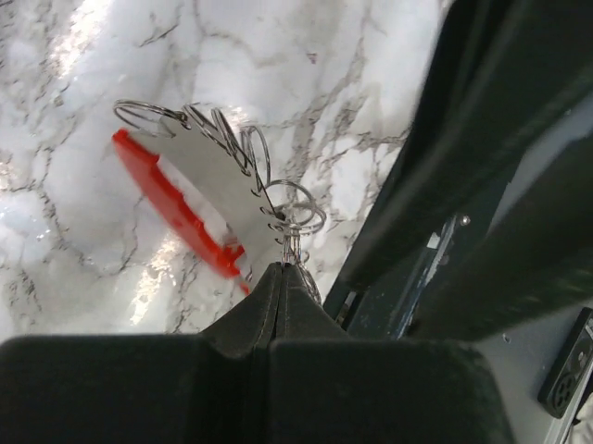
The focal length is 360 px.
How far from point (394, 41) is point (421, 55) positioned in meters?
0.032

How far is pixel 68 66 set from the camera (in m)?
0.178

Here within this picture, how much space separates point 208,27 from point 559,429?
767 millimetres

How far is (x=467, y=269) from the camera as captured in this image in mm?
86

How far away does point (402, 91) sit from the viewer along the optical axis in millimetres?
295

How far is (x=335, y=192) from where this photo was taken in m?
0.277

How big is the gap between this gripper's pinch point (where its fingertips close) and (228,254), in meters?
0.084

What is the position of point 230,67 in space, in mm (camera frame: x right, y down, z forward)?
(-42, -96, 219)

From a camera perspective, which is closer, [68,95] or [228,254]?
[68,95]

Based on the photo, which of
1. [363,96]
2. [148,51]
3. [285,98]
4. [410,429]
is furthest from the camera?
[363,96]

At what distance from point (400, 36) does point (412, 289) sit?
220 mm

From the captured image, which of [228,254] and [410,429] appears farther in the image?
[228,254]

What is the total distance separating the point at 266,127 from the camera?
0.238 m

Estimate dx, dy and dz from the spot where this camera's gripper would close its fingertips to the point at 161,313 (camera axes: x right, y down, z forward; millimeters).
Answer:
(-78, 35, 74)

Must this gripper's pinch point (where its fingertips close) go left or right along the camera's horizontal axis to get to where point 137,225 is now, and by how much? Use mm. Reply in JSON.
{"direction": "left", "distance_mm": 86}

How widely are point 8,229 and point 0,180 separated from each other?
24mm

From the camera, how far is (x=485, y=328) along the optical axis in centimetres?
6.8

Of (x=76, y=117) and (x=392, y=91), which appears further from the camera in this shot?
(x=392, y=91)

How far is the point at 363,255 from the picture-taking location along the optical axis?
0.075 metres

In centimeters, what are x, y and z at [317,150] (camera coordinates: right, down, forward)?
(1.3, -5.5, 26.2)

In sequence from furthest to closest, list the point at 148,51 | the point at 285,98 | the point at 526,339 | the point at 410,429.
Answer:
1. the point at 526,339
2. the point at 285,98
3. the point at 148,51
4. the point at 410,429

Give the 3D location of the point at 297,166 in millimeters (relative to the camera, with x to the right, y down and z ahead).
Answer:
(-1, -42, 255)

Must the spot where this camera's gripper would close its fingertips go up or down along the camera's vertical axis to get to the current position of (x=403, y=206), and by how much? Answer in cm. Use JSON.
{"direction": "up", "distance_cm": 2.2}

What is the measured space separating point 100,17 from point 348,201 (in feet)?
0.636

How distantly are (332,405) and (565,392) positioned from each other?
698 mm

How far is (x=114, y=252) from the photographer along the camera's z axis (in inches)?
7.99

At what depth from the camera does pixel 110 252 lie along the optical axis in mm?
202
